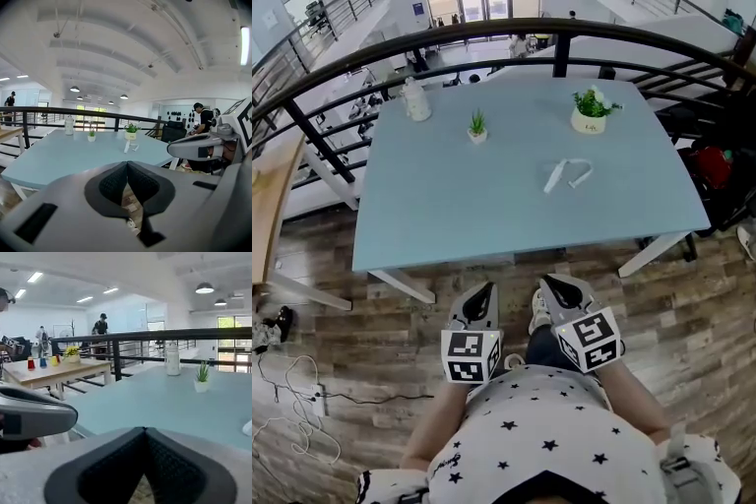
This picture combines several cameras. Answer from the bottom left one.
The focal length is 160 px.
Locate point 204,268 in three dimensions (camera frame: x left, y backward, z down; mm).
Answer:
(-2446, -3826, -3420)

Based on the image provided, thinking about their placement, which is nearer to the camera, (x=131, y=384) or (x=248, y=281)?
(x=131, y=384)

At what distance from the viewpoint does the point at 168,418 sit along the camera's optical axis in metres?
0.46

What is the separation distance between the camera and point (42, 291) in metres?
4.95

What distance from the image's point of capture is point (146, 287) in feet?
13.24

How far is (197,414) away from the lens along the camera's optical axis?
17.76 inches

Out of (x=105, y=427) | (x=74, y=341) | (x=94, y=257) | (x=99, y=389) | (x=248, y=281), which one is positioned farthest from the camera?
(x=248, y=281)

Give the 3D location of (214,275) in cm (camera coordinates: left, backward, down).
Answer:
(-301.4, -419.3, -348.6)

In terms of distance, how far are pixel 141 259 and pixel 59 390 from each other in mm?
3955

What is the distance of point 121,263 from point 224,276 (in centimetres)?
366.1

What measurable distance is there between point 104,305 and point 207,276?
402.1 centimetres

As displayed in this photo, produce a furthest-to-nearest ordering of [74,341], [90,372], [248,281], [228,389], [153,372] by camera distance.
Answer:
[248,281] > [74,341] > [90,372] > [153,372] > [228,389]

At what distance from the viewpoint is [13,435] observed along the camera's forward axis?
4.74 inches

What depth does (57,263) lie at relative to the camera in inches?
89.72

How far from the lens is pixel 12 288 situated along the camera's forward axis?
4434 millimetres

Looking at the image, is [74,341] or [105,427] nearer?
[105,427]

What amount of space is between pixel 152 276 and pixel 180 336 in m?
4.12

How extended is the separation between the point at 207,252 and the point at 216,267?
0.64 meters

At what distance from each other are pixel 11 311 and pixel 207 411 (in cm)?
654.2

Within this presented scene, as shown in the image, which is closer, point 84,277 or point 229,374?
point 229,374

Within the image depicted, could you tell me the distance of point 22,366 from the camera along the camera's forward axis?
1.52m

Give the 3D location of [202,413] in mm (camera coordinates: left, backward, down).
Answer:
(-233, -457, 114)

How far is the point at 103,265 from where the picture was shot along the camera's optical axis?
296.5 centimetres
